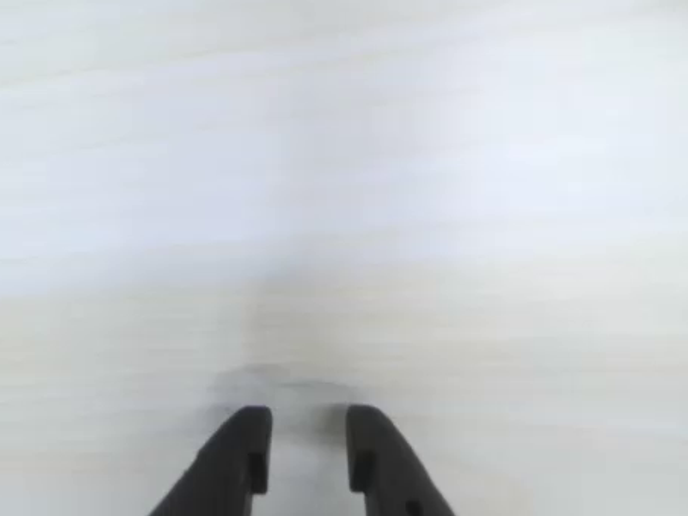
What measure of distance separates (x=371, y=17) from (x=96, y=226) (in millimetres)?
88

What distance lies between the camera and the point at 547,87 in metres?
0.134

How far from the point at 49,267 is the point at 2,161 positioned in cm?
3.3

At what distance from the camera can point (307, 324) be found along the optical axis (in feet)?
0.438

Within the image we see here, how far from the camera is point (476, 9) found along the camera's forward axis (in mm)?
133

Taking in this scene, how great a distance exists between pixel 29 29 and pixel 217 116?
59 millimetres

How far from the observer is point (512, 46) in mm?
134

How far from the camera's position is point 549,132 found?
0.439ft

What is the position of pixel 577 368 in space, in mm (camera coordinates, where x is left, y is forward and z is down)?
(-53, 134, 25)

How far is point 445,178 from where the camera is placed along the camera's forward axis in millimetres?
134

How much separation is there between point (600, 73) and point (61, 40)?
134 millimetres

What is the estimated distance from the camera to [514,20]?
134 millimetres

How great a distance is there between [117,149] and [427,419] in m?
0.105

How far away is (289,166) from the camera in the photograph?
133mm

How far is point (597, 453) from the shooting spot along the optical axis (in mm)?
134

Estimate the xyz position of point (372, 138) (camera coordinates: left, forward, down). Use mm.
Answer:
(-7, 134, -29)

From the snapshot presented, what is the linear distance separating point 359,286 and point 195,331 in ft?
0.144

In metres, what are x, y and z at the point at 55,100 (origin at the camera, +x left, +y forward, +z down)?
(0.078, 0.132, -0.043)
